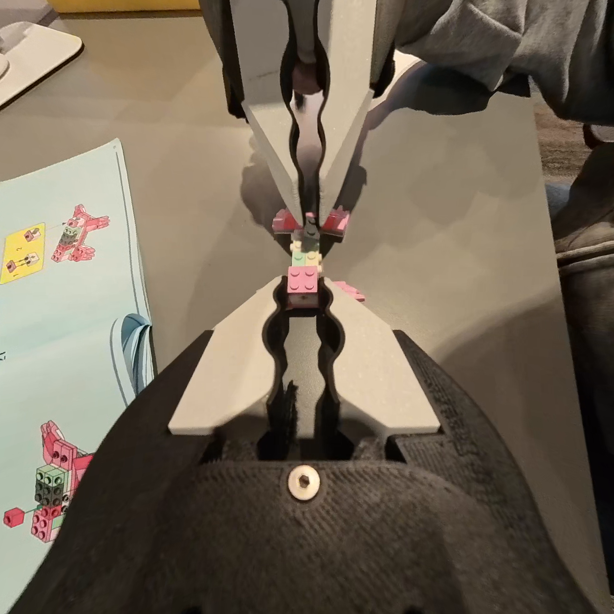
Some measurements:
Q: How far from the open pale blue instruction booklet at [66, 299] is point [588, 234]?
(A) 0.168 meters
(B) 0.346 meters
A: B
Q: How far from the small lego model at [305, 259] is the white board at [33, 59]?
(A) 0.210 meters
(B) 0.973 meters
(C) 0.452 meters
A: C
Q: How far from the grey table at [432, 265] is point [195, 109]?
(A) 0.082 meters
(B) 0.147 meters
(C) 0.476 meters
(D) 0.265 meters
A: D
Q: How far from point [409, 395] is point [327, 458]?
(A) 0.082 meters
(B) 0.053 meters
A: A
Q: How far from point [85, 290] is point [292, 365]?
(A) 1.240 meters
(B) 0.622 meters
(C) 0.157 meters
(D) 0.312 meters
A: C
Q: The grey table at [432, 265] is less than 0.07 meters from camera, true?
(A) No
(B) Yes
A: A
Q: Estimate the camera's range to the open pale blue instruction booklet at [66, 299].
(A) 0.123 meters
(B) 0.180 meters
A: B
